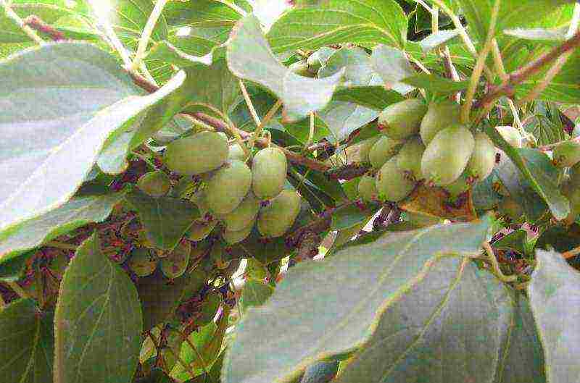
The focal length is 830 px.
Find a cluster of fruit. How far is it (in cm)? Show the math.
Position in the image: (423, 152)
Edges: (361, 161), (516, 132)
Size in the image = √((516 - 361)² + (161 - 132)²) = 158 px
Physical size ≈ 6.5 cm
Depth = focal length · physical size / size in the image = 830 · 6.5 / 158 = 34.1 cm
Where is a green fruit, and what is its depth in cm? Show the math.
Position in the image: (196, 153)
Edges: (163, 161), (227, 147)
Size in the image = √((227 - 163)² + (161 - 147)²) = 66 px
Physical size ≈ 2.8 cm
Depth = focal length · physical size / size in the image = 830 · 2.8 / 66 = 35.2 cm
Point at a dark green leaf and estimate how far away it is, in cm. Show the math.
Position in the image: (163, 217)
Edges: (126, 197), (187, 229)
Size in the image = √((187 - 126)² + (229 - 197)²) = 69 px
Physical size ≈ 3.1 cm
Depth = focal length · physical size / size in the image = 830 · 3.1 / 69 = 37.3 cm
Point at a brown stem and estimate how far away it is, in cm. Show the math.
Position in the image: (43, 27)
Edges: (25, 18), (65, 39)
Size in the image = √((65 - 25)² + (39 - 18)²) = 45 px
Physical size ≈ 2.0 cm
Depth = focal length · physical size / size in the image = 830 · 2.0 / 45 = 36.9 cm
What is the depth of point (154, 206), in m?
0.38
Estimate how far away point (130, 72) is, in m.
0.34
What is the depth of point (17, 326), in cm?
37.1
